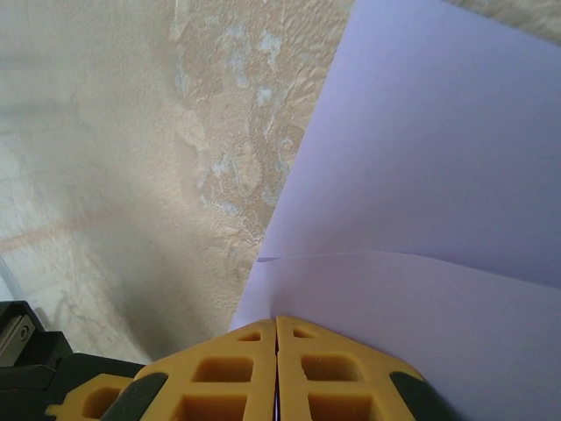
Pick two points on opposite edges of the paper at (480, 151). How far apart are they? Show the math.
Physical size ≈ 5.5 cm
Edge pixels: (401, 357), (526, 35)
Apparent size = √((526 - 401)² + (357 - 35)²) = 345 px
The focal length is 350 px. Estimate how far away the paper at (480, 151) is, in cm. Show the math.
Distance from the camera = focal length · physical size / apparent size = 350 · 5.5 / 345 = 5.6 cm
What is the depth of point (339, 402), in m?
0.059
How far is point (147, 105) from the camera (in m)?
0.109
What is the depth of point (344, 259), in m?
0.070
